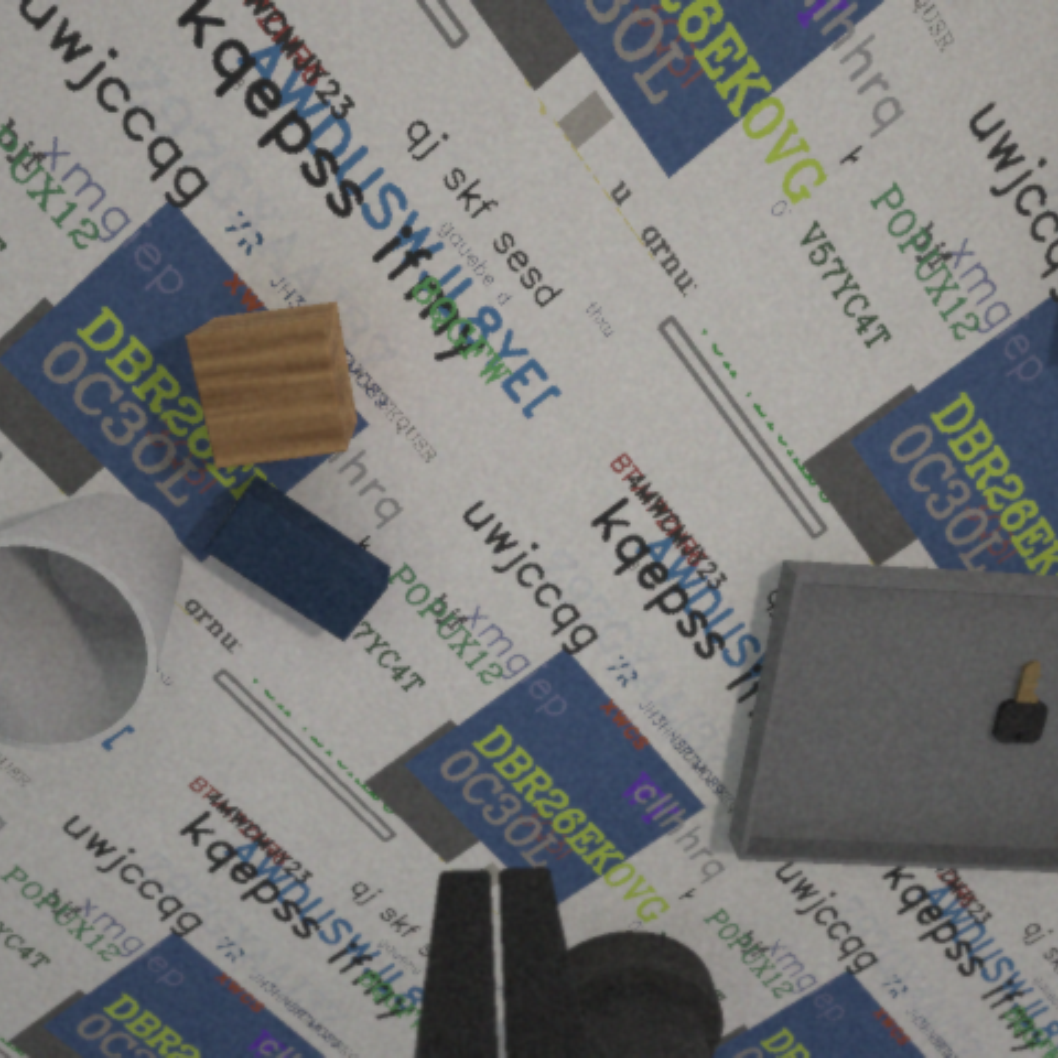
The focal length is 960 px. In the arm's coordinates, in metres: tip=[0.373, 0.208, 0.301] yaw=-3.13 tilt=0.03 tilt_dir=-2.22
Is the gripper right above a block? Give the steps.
Block: pixel (274, 384)
Where the gripper would land: (461, 407)
Gap right in the image ≈ -0.062 m
Gap up in the image ≈ 0.021 m
Image right, in the arm's axes = (cos(yaw), sin(yaw)) = (cos(-3.13), sin(-3.13)) = (-1.000, -0.012)
Image up, in the arm's axes = (-sin(yaw), cos(yaw)) = (0.012, -1.000)
Move = gap right × image right + gap up × image up = -0.062 × (-1.000, -0.012) + 0.021 × (0.012, -1.000) = (0.062, -0.020) m
Target = tip + move = (0.373, 0.208) + (0.062, -0.020) = (0.435, 0.188) m
Length of the move = √(0.062² + (-0.020)²) = 0.065 m
Lined up (within 0.02 m)? 0.065 ≥ 0.02, so no
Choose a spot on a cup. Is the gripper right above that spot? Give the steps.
Cup: pixel (51, 624)
Where the gripper would land: (461, 407)
Gap right in the image ≈ -0.162 m
Gap up in the image ≈ -0.073 m
Image right, in the arm's axes = (cos(yaw), sin(yaw)) = (cos(-3.13), sin(-3.13)) = (-1.000, -0.012)
Image up, in the arm's axes = (-sin(yaw), cos(yaw)) = (0.012, -1.000)
Move = gap right × image right + gap up × image up = -0.162 × (-1.000, -0.012) + (-0.073) × (0.012, -1.000) = (0.161, 0.075) m
Target = tip + move = (0.373, 0.208) + (0.161, 0.075) = (0.534, 0.283) m
Length of the move = √(0.161² + 0.075²) = 0.178 m
Lined up (within 0.02 m)? 0.178 ≥ 0.02, so no
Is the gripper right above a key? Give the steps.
Key: pixel (1021, 710)
Where the gripper would land: (461, 407)
Gap right in the image ≈ 0.237 m
Gap up in the image ≈ -0.144 m
Image right, in the arm's axes = (cos(yaw), sin(yaw)) = (cos(-3.13), sin(-3.13)) = (-1.000, -0.012)
Image up, in the arm's axes = (-sin(yaw), cos(yaw)) = (0.012, -1.000)
Move = gap right × image right + gap up × image up = 0.237 × (-1.000, -0.012) + (-0.144) × (0.012, -1.000) = (-0.239, 0.141) m
Target = tip + move = (0.373, 0.208) + (-0.239, 0.141) = (0.134, 0.349) m
Length of the move = √((-0.239)² + 0.141²) = 0.277 m
Lined up (within 0.02 m)? 0.277 ≥ 0.02, so no
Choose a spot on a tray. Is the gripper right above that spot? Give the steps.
Tray: pixel (924, 706)
Where the gripper would land: (461, 407)
Gap right in the image ≈ 0.196 m
Gap up in the image ≈ -0.141 m
Image right, in the arm's axes = (cos(yaw), sin(yaw)) = (cos(-3.13), sin(-3.13)) = (-1.000, -0.012)
Image up, in the arm's axes = (-sin(yaw), cos(yaw)) = (0.012, -1.000)
Move = gap right × image right + gap up × image up = 0.196 × (-1.000, -0.012) + (-0.141) × (0.012, -1.000) = (-0.198, 0.139) m
Target = tip + move = (0.373, 0.208) + (-0.198, 0.139) = (0.175, 0.347) m
Length of the move = √((-0.198)² + 0.139²) = 0.242 m
Lined up (within 0.02 m)? 0.242 ≥ 0.02, so no
